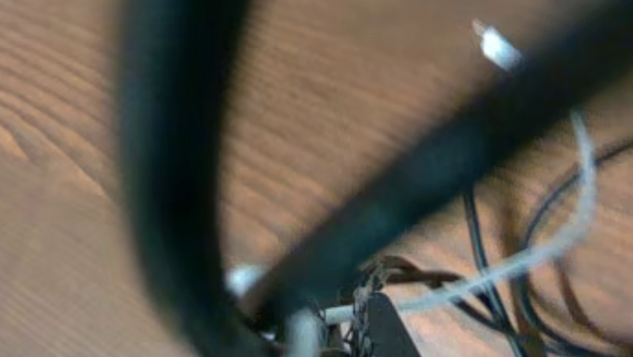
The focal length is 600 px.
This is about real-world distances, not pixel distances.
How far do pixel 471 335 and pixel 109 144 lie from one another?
240 mm

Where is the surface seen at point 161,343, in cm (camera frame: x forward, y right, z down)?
(33.5, -8.5, 9.0)

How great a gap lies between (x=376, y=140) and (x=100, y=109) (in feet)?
0.600

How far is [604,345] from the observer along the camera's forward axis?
0.860 ft

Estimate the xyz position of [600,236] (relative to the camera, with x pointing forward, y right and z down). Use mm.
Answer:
(270, 130, 26)

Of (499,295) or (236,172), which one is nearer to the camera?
(499,295)

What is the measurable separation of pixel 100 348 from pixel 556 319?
0.806ft

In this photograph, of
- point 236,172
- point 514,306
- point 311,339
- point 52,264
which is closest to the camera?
point 311,339

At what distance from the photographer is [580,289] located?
0.883 ft

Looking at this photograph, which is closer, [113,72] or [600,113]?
[600,113]

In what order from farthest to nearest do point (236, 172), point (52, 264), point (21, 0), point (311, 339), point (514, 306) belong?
point (21, 0)
point (52, 264)
point (236, 172)
point (514, 306)
point (311, 339)

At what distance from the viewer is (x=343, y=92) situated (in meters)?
0.326

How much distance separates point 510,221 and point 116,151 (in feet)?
0.767

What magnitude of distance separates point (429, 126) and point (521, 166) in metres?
0.050

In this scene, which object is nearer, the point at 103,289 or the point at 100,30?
the point at 103,289

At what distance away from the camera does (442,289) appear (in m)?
0.290

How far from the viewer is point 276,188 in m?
0.329

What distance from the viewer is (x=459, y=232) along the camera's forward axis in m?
0.292

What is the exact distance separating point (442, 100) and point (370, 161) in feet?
0.160

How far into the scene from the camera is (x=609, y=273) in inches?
10.48

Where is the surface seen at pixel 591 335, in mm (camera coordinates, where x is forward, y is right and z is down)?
(265, 122, 69)

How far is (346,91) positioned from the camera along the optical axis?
0.325 m

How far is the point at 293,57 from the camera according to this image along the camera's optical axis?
34.0cm
